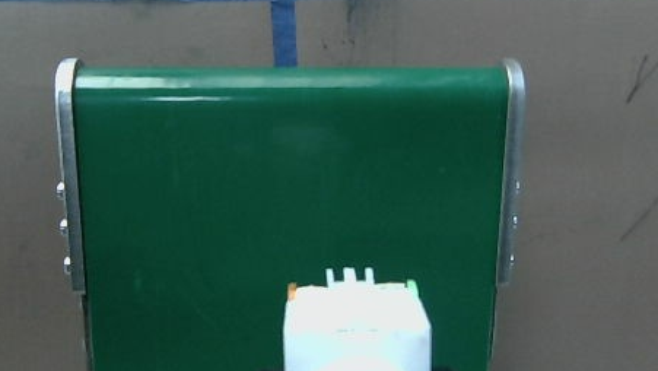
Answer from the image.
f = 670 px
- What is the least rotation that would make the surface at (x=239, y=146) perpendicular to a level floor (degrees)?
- 90°.
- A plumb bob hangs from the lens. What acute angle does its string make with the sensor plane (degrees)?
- 74°.
